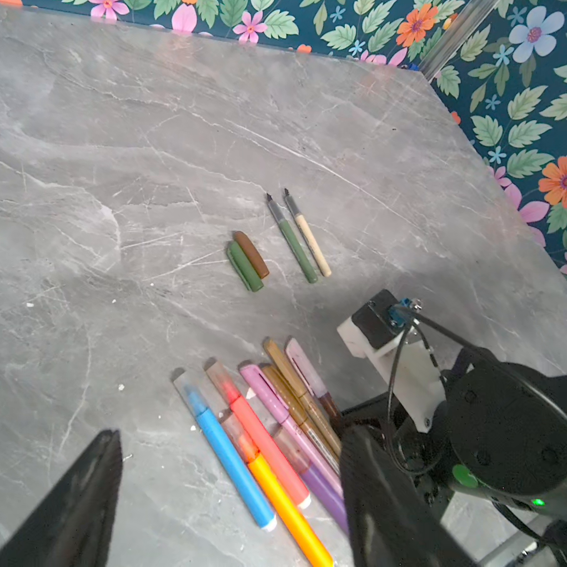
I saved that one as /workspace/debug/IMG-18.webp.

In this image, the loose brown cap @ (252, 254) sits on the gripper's right.
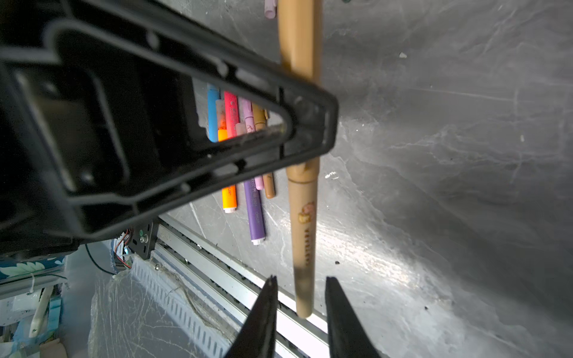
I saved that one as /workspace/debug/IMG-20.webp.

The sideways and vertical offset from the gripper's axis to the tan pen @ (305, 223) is 0.4 centimeters right and 3.2 centimeters up.
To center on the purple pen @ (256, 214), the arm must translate left.
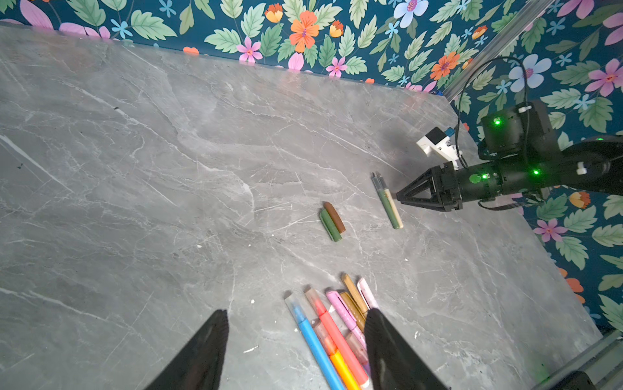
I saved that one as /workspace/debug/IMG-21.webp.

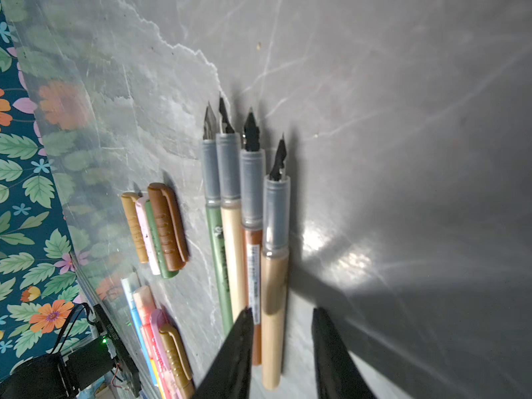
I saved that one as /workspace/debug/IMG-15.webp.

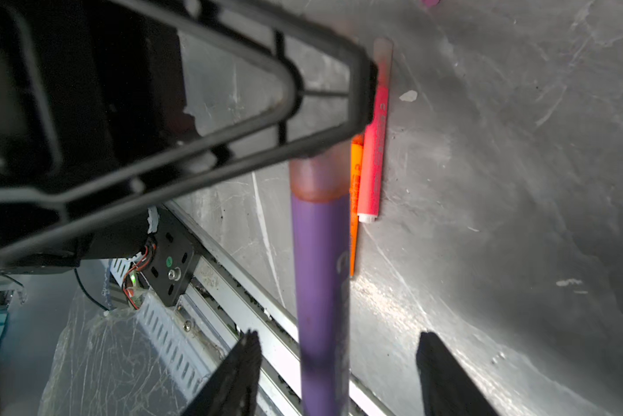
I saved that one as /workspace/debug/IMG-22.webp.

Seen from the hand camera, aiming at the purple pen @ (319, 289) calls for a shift up.
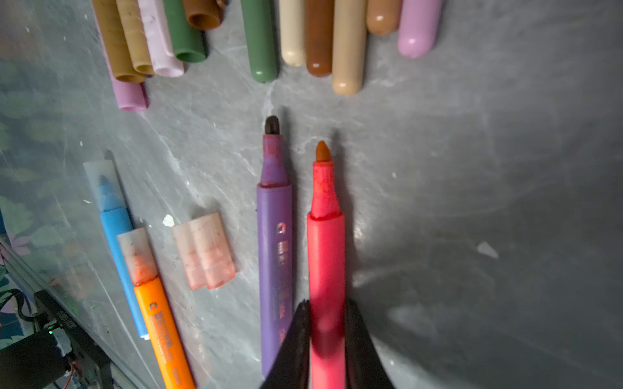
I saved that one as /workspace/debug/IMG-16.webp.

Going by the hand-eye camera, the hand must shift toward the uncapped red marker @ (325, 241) up.
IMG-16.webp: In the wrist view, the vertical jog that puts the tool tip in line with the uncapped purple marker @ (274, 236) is 2.9 centimeters up.
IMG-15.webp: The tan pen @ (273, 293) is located 1.0 centimeters from the end effector's fingertips.
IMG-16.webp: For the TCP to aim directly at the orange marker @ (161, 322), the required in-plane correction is 12.1 centimeters left and 7.0 centimeters down.
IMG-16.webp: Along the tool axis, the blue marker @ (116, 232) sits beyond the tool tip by 6.9 centimeters.
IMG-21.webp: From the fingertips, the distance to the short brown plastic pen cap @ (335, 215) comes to 30.1 centimeters.
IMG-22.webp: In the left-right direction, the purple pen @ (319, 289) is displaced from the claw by 0.3 centimeters left.
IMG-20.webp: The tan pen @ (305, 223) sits 8.4 centimeters from the camera.
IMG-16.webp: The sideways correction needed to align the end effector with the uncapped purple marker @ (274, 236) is 2.0 centimeters left.
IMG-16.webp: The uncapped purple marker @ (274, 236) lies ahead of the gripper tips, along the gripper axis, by 1.2 centimeters.
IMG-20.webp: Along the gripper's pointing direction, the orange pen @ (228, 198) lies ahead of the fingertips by 14.4 centimeters.
